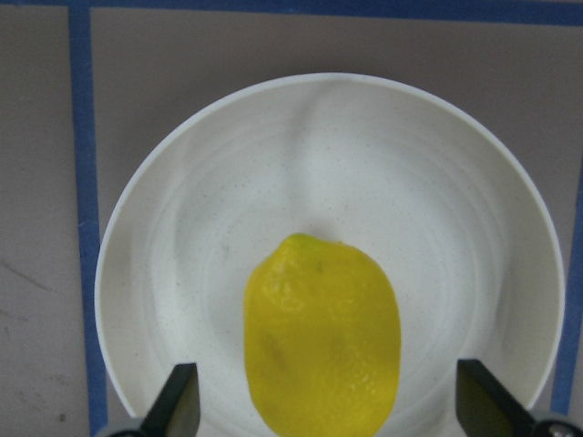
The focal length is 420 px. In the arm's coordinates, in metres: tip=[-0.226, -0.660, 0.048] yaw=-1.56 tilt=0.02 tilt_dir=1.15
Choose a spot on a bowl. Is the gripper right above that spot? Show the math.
Bowl: pixel (367, 163)
Spot straight below the gripper: (324, 370)
Error right in the picture ≈ 0.023 m
Error up in the picture ≈ 0.078 m
Picture right, in the arm's axes = (cos(yaw), sin(yaw)) = (cos(-1.56), sin(-1.56)) = (0.011, -1.000)
Picture up, in the arm's axes = (-sin(yaw), cos(yaw)) = (1.000, 0.011)
Move = error right * picture right + error up * picture up = 0.023 * (0.011, -1.000) + 0.078 * (1.000, 0.011) = (0.078, -0.022) m
Target = tip + move = (-0.226, -0.660) + (0.078, -0.022) = (-0.148, -0.682) m
Distance to move = sqrt(0.078^2 + (-0.022)^2) = 0.081 m
Lined up (within 0.02 m)? 0.081 >= 0.02, so no
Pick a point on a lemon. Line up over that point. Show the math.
Lemon: pixel (322, 328)
Spot straight below the gripper: (324, 370)
Error right in the picture ≈ -0.001 m
Error up in the picture ≈ 0.022 m
Picture right, in the arm's axes = (cos(yaw), sin(yaw)) = (cos(-1.56), sin(-1.56)) = (0.011, -1.000)
Picture up, in the arm's axes = (-sin(yaw), cos(yaw)) = (1.000, 0.011)
Move = error right * picture right + error up * picture up = -0.001 * (0.011, -1.000) + 0.022 * (1.000, 0.011) = (0.022, 0.001) m
Target = tip + move = (-0.226, -0.660) + (0.022, 0.001) = (-0.204, -0.659) m
Distance to move = sqrt(0.022^2 + 0.001^2) = 0.022 m
Lined up before moving (within 0.02 m)? 0.022 >= 0.02, so no
